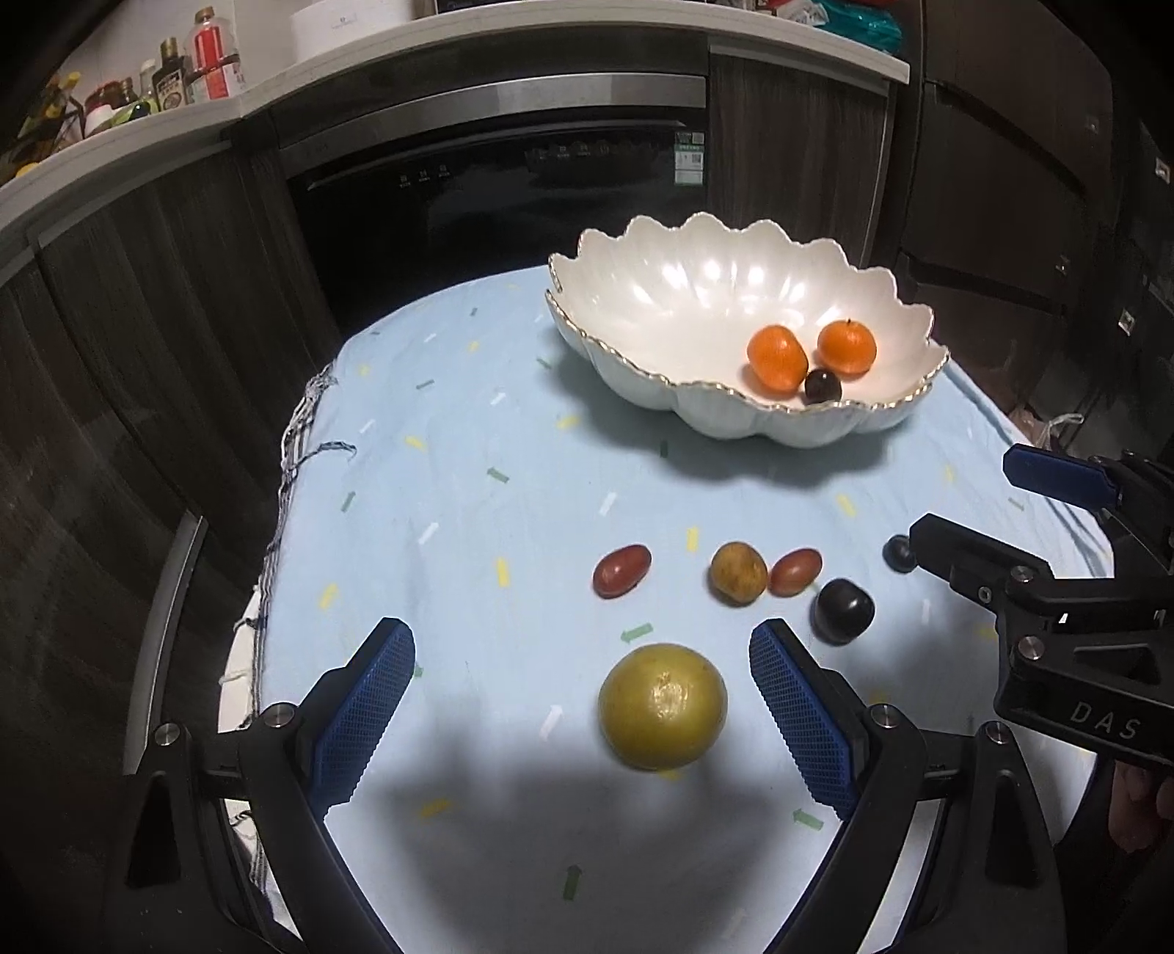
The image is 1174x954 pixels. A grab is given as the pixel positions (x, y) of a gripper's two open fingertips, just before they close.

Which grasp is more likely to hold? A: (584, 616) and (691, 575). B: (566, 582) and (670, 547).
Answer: B

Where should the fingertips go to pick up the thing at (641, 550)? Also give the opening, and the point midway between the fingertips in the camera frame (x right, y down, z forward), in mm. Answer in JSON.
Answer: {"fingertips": [[566, 612], [674, 535]], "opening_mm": 65, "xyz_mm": [20, 34, 207]}

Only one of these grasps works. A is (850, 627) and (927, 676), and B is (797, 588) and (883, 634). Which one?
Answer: B

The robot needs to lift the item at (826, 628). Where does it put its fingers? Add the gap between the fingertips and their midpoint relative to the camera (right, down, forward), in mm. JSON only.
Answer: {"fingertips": [[800, 672], [868, 572]], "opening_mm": 68, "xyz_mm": [119, 55, 179]}

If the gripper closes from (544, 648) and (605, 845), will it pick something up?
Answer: No

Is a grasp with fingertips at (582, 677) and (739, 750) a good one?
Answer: Yes

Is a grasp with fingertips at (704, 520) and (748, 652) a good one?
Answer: Yes

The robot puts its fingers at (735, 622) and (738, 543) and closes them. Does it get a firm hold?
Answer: Yes

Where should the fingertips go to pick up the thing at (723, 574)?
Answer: [[688, 559], [782, 602]]

